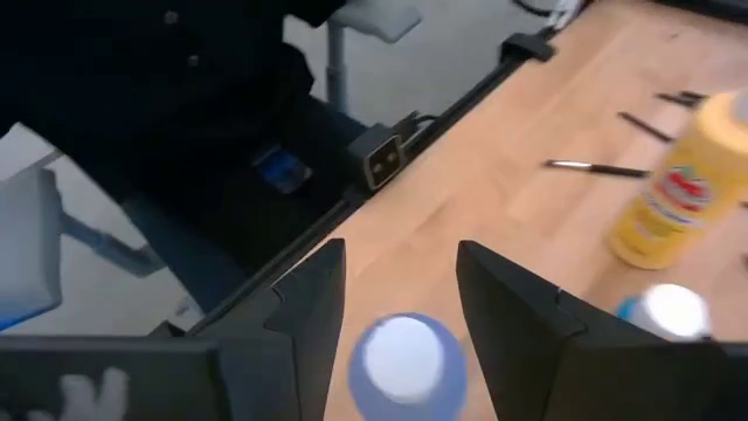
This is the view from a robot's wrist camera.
I need to line up with the yellow bottle. How far sideways?

It's 7.0 inches right.

How much further along its pointing direction must the tool tip go to reach the level of the white cap at (403, 349)?

Something like 0.5 inches.

how far is the yellow bottle in front of gripper along the direction its pointing

Something like 4.4 inches.

